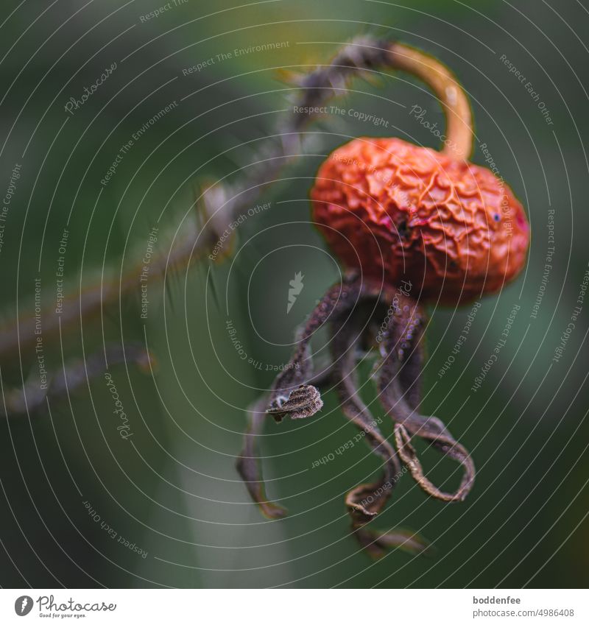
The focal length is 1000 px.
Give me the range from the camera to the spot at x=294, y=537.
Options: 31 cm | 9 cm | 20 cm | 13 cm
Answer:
13 cm
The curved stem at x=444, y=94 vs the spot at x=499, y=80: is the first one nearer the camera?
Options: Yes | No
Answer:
Yes
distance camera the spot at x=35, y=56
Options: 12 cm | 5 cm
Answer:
12 cm
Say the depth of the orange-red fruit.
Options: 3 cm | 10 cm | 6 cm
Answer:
10 cm
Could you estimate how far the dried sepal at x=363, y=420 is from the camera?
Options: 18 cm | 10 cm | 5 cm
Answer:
10 cm
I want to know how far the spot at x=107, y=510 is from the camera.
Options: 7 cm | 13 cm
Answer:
13 cm
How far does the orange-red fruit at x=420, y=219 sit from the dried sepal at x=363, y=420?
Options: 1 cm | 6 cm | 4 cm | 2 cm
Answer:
2 cm
